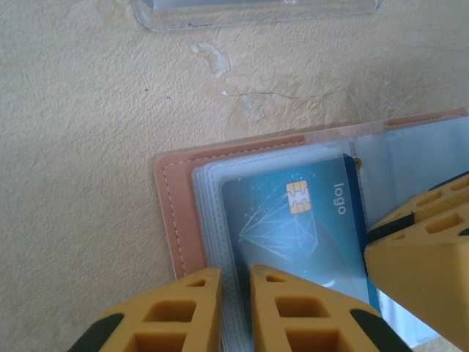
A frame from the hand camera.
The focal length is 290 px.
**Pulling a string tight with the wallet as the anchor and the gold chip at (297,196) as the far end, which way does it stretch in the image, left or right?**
Right.

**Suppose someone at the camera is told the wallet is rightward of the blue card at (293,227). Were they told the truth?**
No.

